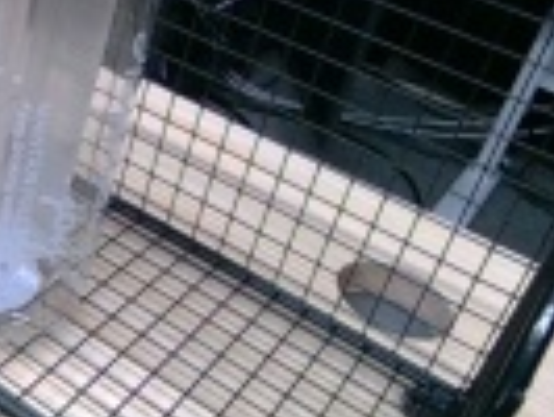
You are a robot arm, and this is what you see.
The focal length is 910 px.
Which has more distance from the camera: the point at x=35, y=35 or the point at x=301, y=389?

the point at x=301, y=389

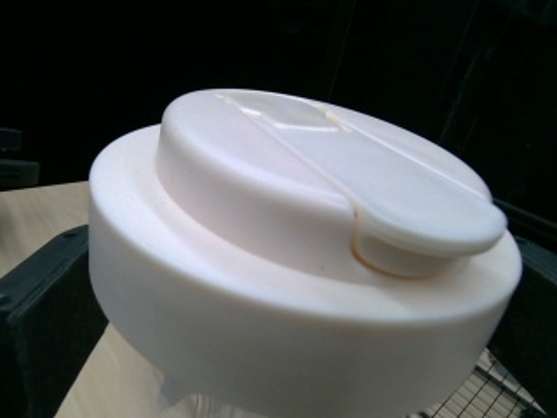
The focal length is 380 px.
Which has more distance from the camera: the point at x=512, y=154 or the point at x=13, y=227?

the point at x=512, y=154

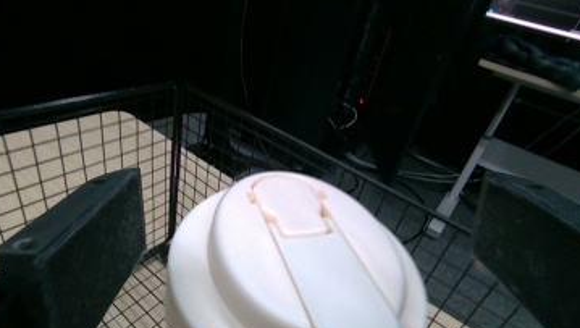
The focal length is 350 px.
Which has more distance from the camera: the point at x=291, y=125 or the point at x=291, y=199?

the point at x=291, y=125

